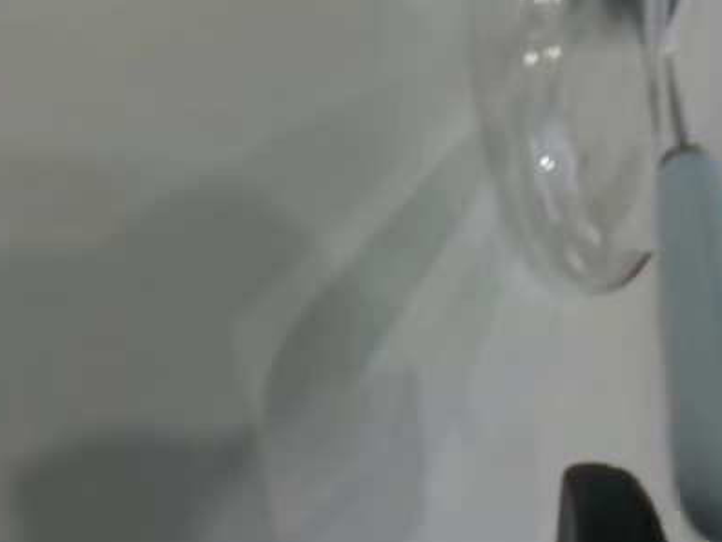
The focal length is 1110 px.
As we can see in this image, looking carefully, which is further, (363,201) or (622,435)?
(622,435)

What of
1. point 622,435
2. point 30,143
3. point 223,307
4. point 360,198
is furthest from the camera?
point 622,435

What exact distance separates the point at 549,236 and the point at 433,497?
5.3 cm

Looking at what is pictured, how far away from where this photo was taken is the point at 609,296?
21.5 cm

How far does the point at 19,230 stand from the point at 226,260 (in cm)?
2.7

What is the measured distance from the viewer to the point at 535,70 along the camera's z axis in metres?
0.176

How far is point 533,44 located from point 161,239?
3.56 inches

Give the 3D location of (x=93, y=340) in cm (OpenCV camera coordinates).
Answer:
(-2.3, 0.6, 9.7)

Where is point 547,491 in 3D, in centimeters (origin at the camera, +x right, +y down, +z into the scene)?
(3.2, 3.8, 19.3)

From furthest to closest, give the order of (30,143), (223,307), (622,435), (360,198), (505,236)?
(622,435) → (505,236) → (360,198) → (223,307) → (30,143)

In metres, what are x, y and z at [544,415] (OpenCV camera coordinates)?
(0.031, 0.025, 0.190)

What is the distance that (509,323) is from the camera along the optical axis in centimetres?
17.4

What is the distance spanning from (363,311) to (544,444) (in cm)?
6.8

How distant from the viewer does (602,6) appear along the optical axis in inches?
7.88

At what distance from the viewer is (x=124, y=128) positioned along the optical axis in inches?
3.88

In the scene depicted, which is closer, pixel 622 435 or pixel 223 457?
pixel 223 457

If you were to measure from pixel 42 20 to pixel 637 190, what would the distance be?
0.516 feet

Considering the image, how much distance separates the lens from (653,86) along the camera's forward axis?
0.229 meters

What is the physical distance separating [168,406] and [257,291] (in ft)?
0.056

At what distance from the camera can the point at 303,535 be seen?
5.00 inches

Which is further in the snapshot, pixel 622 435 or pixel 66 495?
pixel 622 435

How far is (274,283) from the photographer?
0.391 feet

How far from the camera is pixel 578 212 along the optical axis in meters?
0.197
